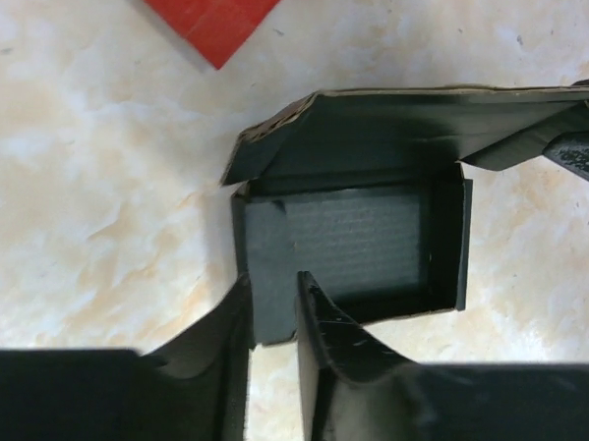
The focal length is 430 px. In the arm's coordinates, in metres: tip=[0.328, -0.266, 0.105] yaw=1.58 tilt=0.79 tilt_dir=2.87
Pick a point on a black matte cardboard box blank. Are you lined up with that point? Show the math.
Black matte cardboard box blank: pixel (351, 202)
Spot straight below the gripper: (243, 253)
Gap right in the picture ≈ 0.068 m
Gap up in the picture ≈ 0.021 m
Picture right, in the arm's axes = (cos(yaw), sin(yaw)) = (cos(1.58), sin(1.58)) = (-0.009, 1.000)
Picture up, in the arm's axes = (-sin(yaw), cos(yaw)) = (-1.000, -0.009)
Move = gap right · picture right + gap up · picture up = 0.068 · (-0.009, 1.000) + 0.021 · (-1.000, -0.009) = (-0.022, 0.068) m
Goal = tip + move = (0.328, -0.266) + (-0.022, 0.068) = (0.306, -0.198) m
Distance to move = √((-0.022)² + 0.068²) = 0.071 m
Lined up (within 0.02 m)? 0.071 ≥ 0.02, so no
